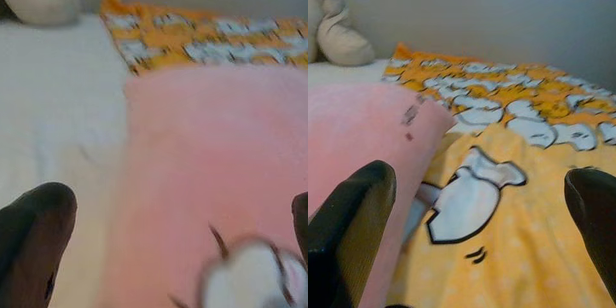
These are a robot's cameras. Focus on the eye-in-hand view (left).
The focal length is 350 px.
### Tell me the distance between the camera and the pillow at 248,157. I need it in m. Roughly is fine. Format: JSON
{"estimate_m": 0.21}

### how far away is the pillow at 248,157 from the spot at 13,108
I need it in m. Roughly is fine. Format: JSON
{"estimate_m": 0.44}

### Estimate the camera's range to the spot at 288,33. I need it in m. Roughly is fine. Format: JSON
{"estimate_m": 1.06}

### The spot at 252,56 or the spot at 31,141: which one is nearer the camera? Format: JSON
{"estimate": "spot at 31,141"}

